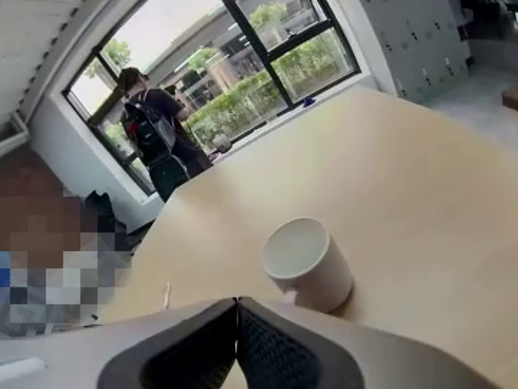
1. How wide is the cup at (303, 259) where the fingers would close on it? Measure in millimetres. Leave out the unit.
70
2. Estimate the distance between the camera and the cup at (303, 259). Measure in millimetres. Leave out the unit.
198
